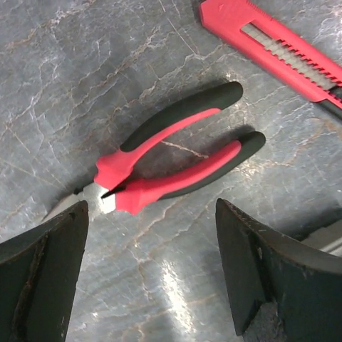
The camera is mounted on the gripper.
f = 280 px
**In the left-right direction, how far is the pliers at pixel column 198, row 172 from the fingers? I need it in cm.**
Right 3.0 cm.

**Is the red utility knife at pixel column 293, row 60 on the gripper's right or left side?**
Right.

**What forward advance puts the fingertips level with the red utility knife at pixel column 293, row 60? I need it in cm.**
Around 7.7 cm.

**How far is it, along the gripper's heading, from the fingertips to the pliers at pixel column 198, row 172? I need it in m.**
Around 0.035 m.

